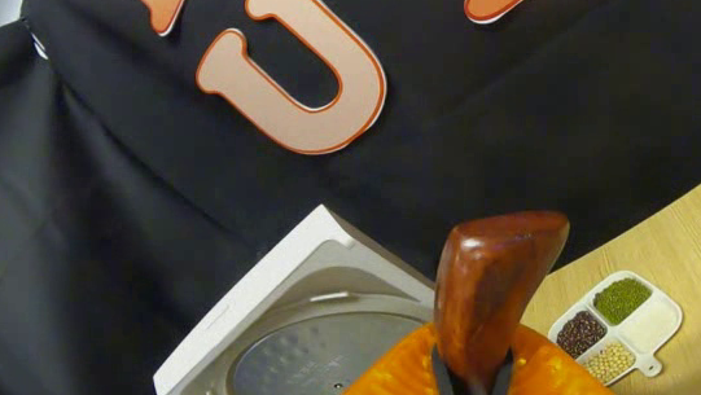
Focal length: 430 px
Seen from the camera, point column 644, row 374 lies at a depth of 34 cm.
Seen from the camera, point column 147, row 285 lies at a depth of 69 cm.
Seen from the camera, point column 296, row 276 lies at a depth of 21 cm.
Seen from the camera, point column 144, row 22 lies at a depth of 63 cm.
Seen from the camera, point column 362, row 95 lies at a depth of 59 cm.
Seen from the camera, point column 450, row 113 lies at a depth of 57 cm.
